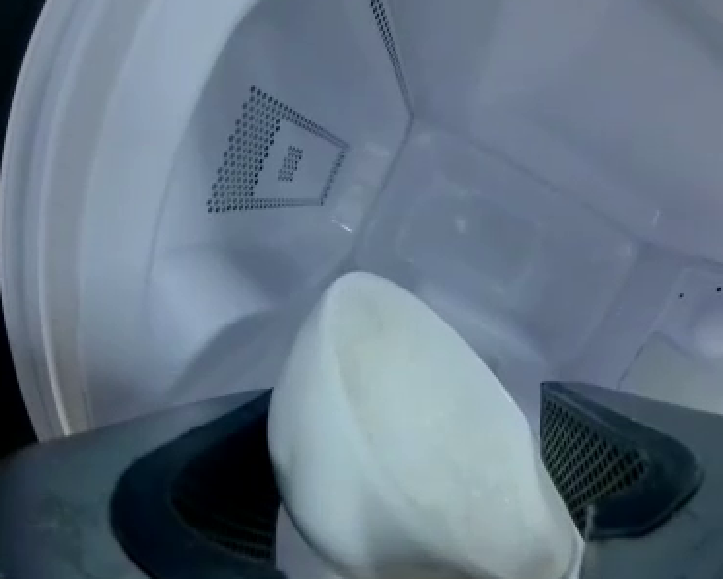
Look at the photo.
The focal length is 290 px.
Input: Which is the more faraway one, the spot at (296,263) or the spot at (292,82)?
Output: The spot at (296,263).
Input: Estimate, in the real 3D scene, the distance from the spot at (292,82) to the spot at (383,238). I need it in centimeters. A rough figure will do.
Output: About 18 cm.
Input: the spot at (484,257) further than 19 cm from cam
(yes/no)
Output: Yes.
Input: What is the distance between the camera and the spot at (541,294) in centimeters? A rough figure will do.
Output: About 26 cm.
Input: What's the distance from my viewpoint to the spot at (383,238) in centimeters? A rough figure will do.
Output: About 27 cm.
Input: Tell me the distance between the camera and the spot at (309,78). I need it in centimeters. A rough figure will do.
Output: About 11 cm.
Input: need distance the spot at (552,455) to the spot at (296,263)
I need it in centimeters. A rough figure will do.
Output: About 18 cm.
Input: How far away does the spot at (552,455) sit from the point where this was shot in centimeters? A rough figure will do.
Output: About 7 cm.
